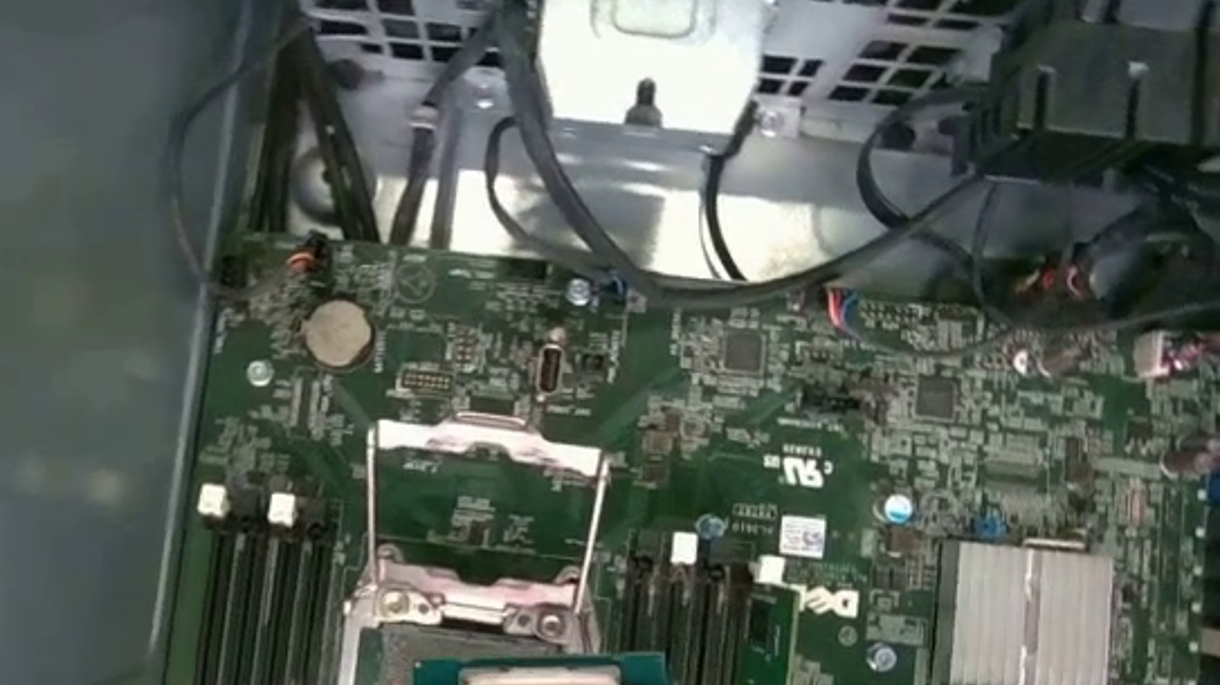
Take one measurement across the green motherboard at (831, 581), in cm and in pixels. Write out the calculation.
Physical size ≈ 30.1 cm
Opposite edges: (183, 548), (1202, 601)
Size in the image = √((1202 - 183)² + (601 - 548)²) = 1020 px
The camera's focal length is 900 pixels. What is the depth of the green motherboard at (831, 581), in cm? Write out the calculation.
Depth = focal length · physical size / size in the image = 900 · 30.1 / 1020 = 26.6 cm
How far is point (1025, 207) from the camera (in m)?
0.28
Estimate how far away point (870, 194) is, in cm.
25.9
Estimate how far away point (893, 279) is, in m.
0.28
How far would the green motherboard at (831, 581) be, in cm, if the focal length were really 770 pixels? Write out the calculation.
Depth = focal length · physical size / size in the image = 770 · 30.1 / 1020 = 22.7 cm
